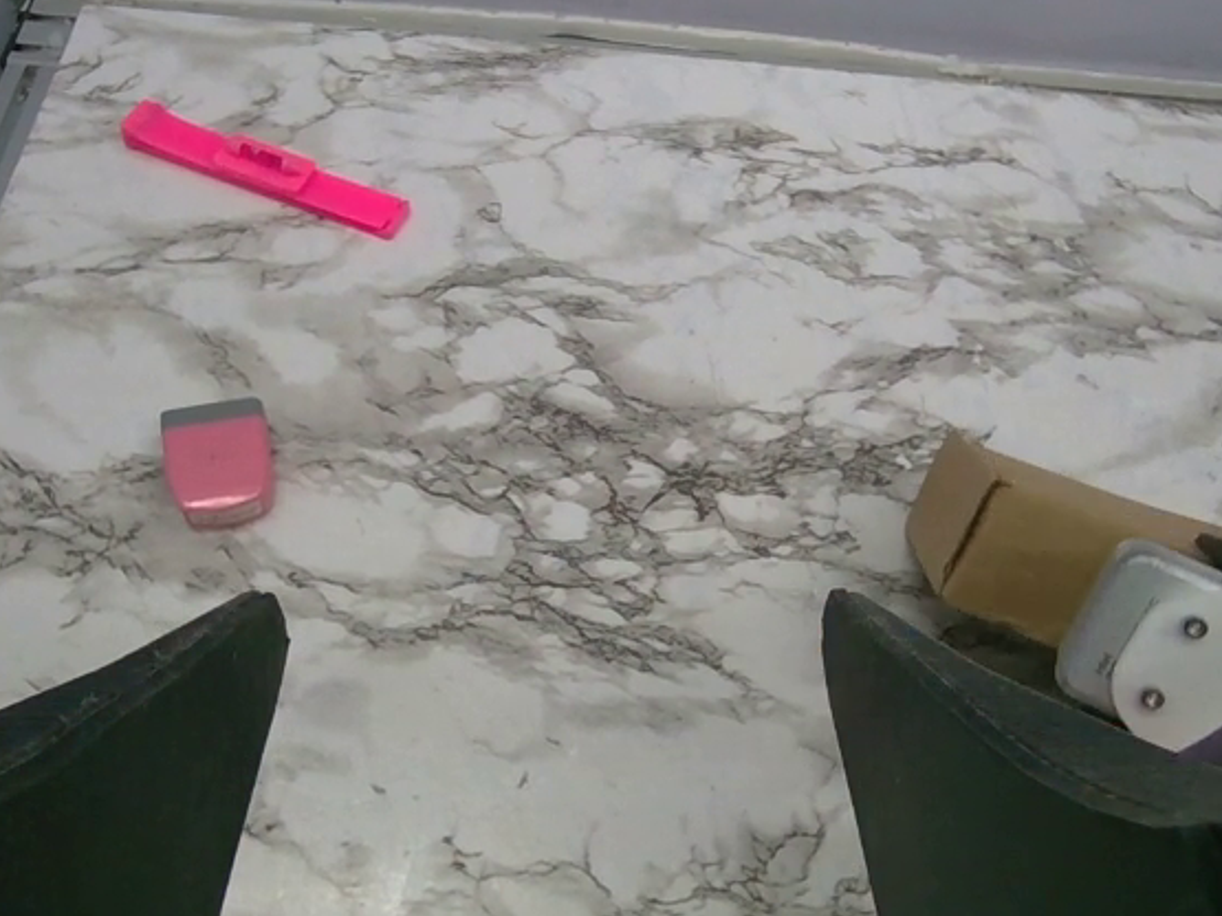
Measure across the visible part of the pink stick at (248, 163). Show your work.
Real size ~ 16.3 cm
Opposite edges: (125, 119), (405, 219)
Size in pixels = sqrt((405 - 125)**2 + (219 - 119)**2) = 297 px
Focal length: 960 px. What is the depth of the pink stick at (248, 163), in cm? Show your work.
Depth = focal length * real size / size in pixels = 960 * 16.3 / 297 = 52.7 cm
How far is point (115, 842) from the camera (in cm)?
9.5
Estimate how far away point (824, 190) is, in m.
0.563
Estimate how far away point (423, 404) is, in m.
0.455
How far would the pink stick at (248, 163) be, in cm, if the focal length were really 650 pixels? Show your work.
Depth = focal length * real size / size in pixels = 650 * 16.3 / 297 = 35.7 cm
